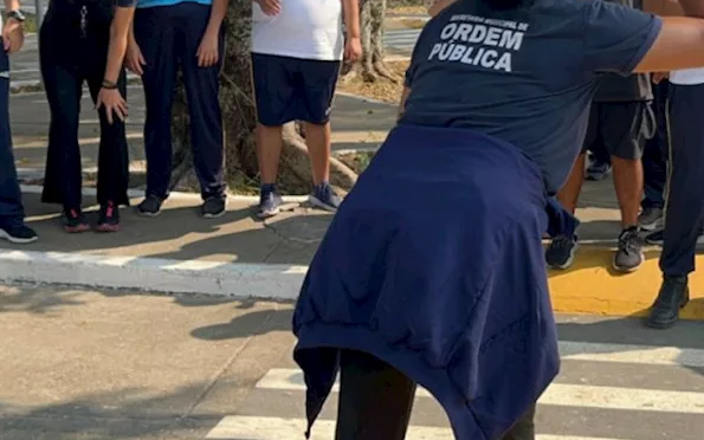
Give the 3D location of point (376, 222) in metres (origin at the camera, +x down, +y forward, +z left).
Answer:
(0.01, 2.96, -0.05)

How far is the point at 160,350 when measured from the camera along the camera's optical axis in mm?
5990

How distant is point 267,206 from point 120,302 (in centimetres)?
126

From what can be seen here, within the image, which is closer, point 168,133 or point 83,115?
point 168,133

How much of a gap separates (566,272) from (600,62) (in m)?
3.74

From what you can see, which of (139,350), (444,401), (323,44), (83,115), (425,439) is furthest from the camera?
(83,115)

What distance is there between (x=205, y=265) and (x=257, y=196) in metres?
1.51

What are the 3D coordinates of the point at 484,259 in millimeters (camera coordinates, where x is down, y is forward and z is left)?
(83, 2916, -279)

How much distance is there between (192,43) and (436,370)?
16.1ft

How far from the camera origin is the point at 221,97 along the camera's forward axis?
329 inches

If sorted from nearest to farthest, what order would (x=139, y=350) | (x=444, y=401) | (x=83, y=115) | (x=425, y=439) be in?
(x=444, y=401) < (x=425, y=439) < (x=139, y=350) < (x=83, y=115)

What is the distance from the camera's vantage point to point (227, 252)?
706 cm

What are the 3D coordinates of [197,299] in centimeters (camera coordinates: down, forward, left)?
(38, 671, 73)

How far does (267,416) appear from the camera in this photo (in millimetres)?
5213

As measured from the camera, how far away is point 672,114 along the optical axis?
586 cm

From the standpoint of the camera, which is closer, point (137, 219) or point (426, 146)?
point (426, 146)

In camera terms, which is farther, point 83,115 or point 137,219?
point 83,115

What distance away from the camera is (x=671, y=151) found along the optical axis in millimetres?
5914

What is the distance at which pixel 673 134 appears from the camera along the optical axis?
5.85 metres

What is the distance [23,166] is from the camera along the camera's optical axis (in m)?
10.0

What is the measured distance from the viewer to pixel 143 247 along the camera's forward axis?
7.17 meters

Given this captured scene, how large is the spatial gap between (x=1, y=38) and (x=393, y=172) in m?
4.53

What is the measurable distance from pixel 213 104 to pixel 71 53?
2.65 feet
